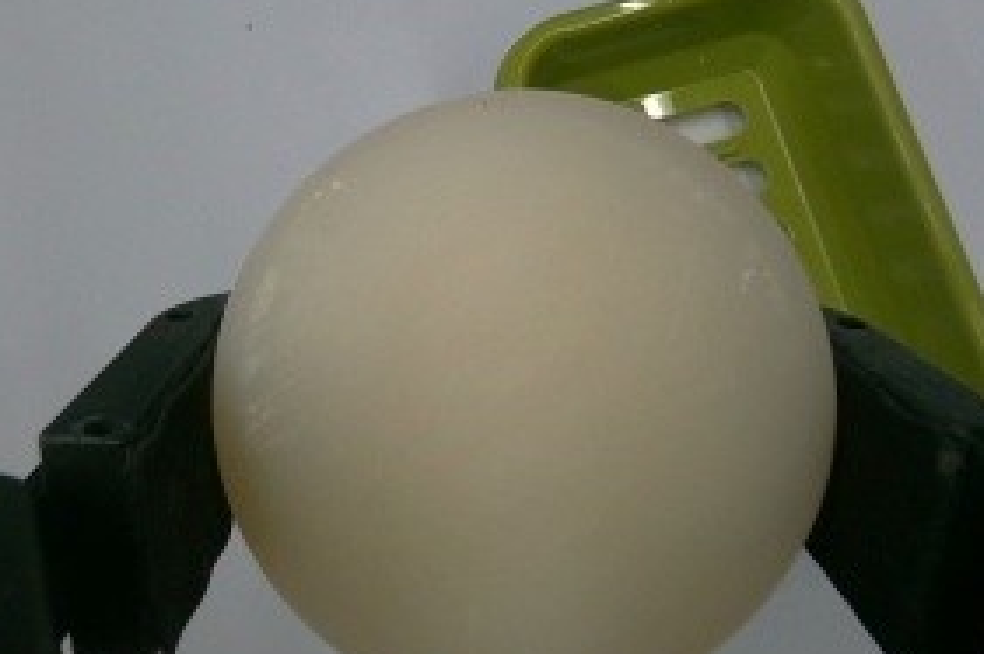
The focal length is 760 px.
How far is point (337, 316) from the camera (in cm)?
7.6
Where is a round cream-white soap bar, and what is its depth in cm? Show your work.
Location: (527, 379)
Opposite edges: (215, 396), (831, 396)
Size in pixels = 831 − 215 = 616 px
True size ≈ 6.4 cm
Depth = focal length × true size / size in pixels = 760 × 6.4 / 616 = 7.9 cm
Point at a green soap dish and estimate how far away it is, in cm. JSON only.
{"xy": [740, 50], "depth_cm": 20.5}
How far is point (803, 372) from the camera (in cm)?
7.8
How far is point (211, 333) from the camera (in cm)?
8.7
